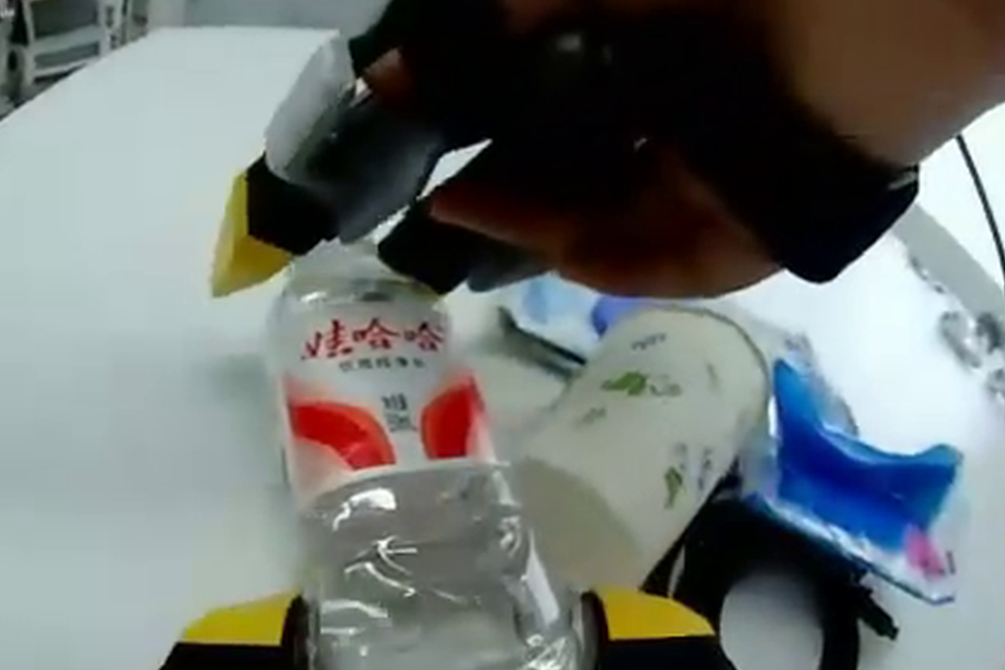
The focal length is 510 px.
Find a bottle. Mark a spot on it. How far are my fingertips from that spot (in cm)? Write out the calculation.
Where the fingertips would meet: pixel (420, 580), depth ≈ 12.4 cm
Bottle: pixel (443, 654), depth ≈ 9.3 cm
Ahead = object depth − fingertip depth = 9.3 − 12.4 = -3.1 cm
Right of the fingertips ≈ 0.5 cm
Down from the fingertips ≈ 0.4 cm
Straight-line distance = √(ahead² + right² + down²) = √((-3.1)² + 0.5² + 0.4²) = 3.2 cm
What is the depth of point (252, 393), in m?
0.177
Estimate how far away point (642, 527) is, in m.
0.114
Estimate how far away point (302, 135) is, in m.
0.100
